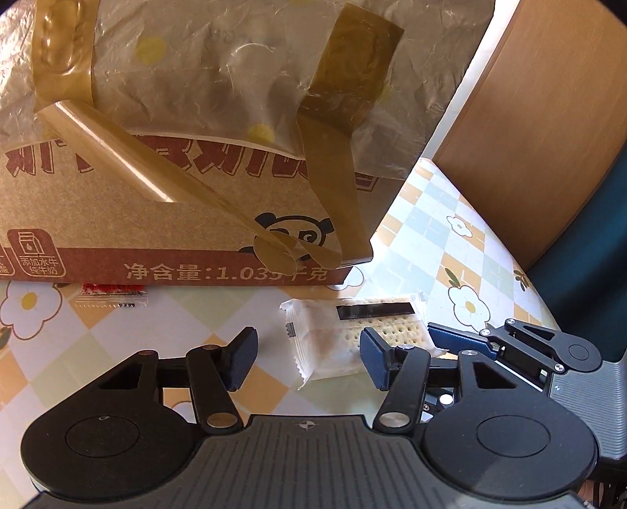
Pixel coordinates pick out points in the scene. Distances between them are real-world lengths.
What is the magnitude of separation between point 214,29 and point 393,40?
0.064 meters

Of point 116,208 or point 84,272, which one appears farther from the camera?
point 84,272

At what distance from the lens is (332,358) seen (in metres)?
0.166

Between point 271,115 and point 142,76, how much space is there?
0.164 ft

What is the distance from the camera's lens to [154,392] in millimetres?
69

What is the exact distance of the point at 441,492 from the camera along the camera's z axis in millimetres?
36

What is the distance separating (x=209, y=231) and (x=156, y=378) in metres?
0.077

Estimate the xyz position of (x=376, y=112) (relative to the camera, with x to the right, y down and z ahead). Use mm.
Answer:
(28, -63, 107)

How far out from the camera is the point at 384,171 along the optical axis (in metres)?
0.134

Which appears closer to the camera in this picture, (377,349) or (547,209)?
(377,349)

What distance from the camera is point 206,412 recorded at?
2.47 inches

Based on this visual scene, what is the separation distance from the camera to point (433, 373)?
0.089 meters

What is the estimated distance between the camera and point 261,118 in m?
0.097

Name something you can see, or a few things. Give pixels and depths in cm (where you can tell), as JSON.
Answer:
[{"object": "packet", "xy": [353, 337]}, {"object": "small red-and-white sachet", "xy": [112, 294], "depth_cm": 15.5}]

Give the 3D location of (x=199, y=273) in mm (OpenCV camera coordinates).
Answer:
(-61, 5, 161)

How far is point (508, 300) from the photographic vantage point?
0.286 metres

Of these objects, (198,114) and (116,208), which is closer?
(198,114)

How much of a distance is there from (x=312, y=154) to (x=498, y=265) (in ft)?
1.101
